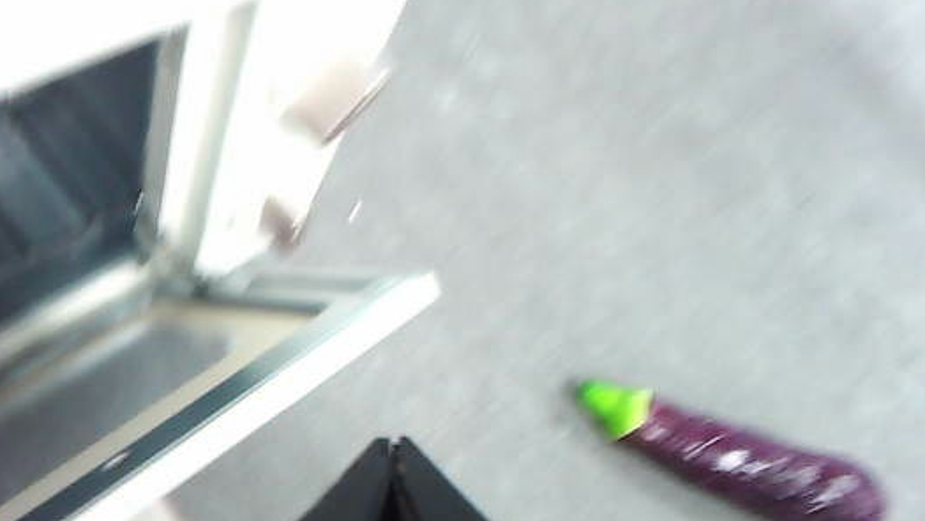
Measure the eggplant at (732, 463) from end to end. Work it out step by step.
Physical span: about 16.1 cm
Opposite edges: (594, 416), (883, 516)
Span in pixels = sqrt((883 - 594)^2 + (516 - 416)^2) = 306 px
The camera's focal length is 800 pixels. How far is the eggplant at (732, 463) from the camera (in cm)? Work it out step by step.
Distance from the camera = focal length * physical span / span in pixels = 800 * 16.1 / 306 = 42.1 cm
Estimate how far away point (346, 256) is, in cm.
40.6
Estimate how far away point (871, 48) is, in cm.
64.1
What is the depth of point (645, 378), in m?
0.437
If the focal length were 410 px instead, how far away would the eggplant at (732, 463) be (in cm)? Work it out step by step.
Distance from the camera = focal length * physical span / span in pixels = 410 * 16.1 / 306 = 21.6 cm
